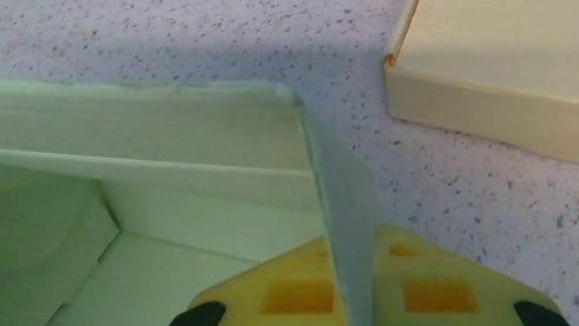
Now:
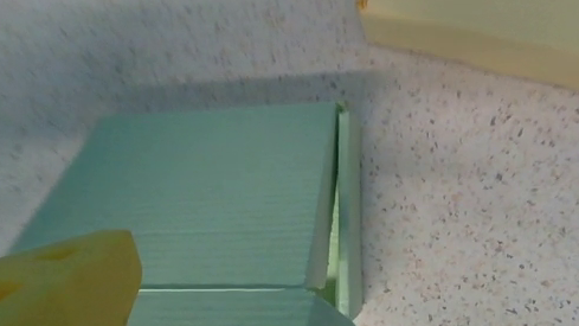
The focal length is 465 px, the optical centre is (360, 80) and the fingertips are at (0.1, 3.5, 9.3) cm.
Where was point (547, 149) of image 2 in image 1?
out of view
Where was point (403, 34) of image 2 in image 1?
[439, 103]
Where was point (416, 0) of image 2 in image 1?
[459, 57]
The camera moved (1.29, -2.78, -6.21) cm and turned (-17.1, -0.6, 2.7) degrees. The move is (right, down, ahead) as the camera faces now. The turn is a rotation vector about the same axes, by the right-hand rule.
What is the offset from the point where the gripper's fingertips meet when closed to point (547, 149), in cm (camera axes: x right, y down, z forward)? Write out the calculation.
In image 1: out of view, so can't triangulate
Depth by eye ~ 25.9 cm
Right of the camera = (x - centre x) * depth / focal length = (547 - 360) * 25.9 / 465 = 10.4 cm
Down from the camera = (y - centre y) * depth / focal length = (149 - 80) * 25.9 / 465 = 3.8 cm
From the fingertips = (right, down, depth) - fingertips = (10.4, 3.8, 25.9) - (0.1, 3.5, 9.3) = (10.3, 0.3, 16.6) cm
Would closing now pinch that exact spot? no
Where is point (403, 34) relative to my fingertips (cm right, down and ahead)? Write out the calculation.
In image 1: (439, 103)
Lens distortion: small
With the camera's turn undone = (439, 103) rotated by (17.1, 0.6, -2.7) degrees = (444, -42)
Parallax in y = -42 - 34 = -76 px
Pixels from centre = -42 - 80 = -122 px
Depth = (focal length * move down - pixels from centre * move ahead) / parallax = (465 * (-2.78) - (-122) * (-6.21)) / (-76) = (-1292.7 - 757.62) / (-76) = -2050.32 / (-76) = 27.0 cm
Right of the camera = (x - centre x) * depth / focal length = (403 - 360) * 27.0 / 465 = 2.5 cm
Down from the camera = (y - centre y) * depth / focal length = (34 - 80) * 27.0 / 465 = -2.7 cm
From the fingertips = (right, down, depth) - fingertips = (2.5, -2.7, 27.0) - (0.1, 3.5, 9.3) = (2.4, -6.2, 17.7) cm
Would closing now pinch that exact spot? no
